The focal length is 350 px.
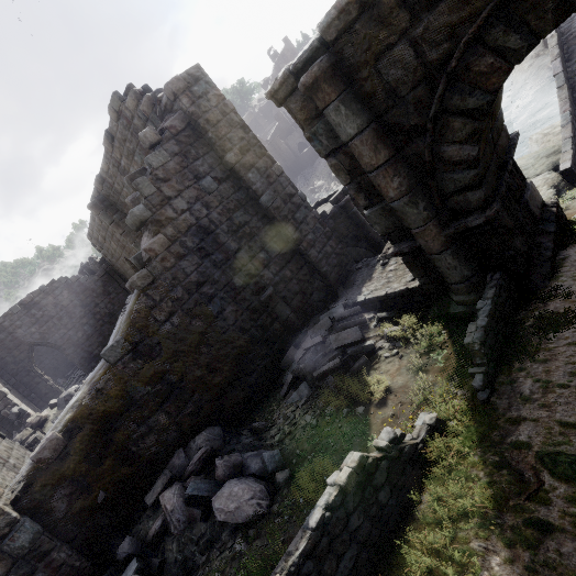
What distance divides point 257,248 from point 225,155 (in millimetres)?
2655

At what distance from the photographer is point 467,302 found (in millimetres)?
6551

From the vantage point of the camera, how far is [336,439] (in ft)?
20.4

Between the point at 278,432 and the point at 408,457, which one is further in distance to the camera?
the point at 278,432

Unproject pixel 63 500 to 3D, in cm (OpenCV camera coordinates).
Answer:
(-423, 400, 672)

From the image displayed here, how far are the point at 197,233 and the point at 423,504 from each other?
7502 mm

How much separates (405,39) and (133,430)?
27.7 feet

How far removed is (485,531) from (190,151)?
375 inches

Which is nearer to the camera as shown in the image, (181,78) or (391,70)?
(391,70)

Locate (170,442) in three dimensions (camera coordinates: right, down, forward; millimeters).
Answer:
(-2600, 3428, 7892)

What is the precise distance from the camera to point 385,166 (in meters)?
5.77

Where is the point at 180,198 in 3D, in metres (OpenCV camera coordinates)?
(-2.73, -2.29, 9.00)

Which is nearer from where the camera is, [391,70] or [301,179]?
[391,70]

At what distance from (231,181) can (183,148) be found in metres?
1.48

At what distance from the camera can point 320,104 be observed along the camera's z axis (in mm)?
5604

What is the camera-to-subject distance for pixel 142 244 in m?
8.57

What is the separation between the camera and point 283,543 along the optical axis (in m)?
5.04

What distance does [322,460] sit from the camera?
5.93 metres

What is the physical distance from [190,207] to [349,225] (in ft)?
17.8

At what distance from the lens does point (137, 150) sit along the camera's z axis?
12.2 metres

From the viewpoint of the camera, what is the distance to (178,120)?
9187 mm

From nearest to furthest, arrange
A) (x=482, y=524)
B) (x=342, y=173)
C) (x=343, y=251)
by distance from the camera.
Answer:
1. (x=482, y=524)
2. (x=342, y=173)
3. (x=343, y=251)

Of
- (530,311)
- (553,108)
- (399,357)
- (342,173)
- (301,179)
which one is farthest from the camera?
(301,179)
